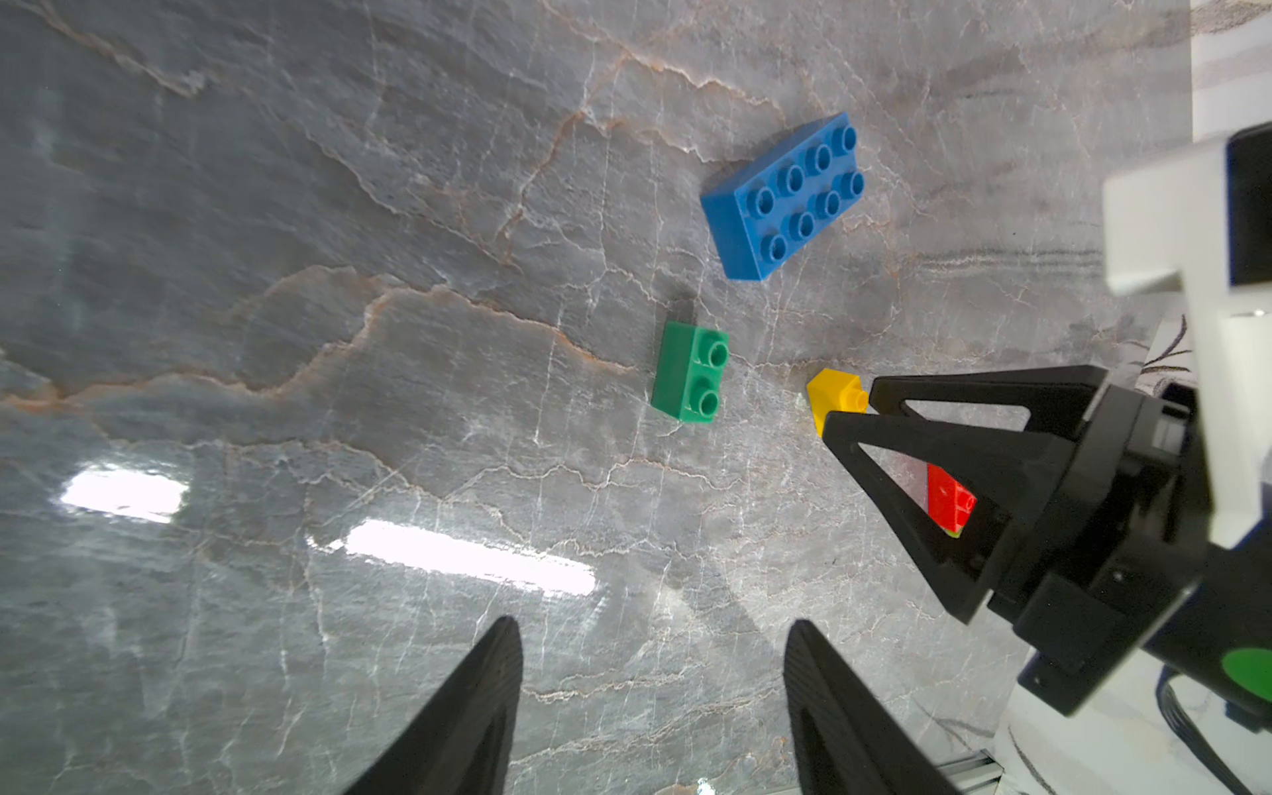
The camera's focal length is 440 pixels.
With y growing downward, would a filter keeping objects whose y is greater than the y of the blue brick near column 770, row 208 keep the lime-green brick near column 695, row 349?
yes

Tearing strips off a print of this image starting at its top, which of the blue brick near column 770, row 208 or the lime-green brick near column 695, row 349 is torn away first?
the blue brick

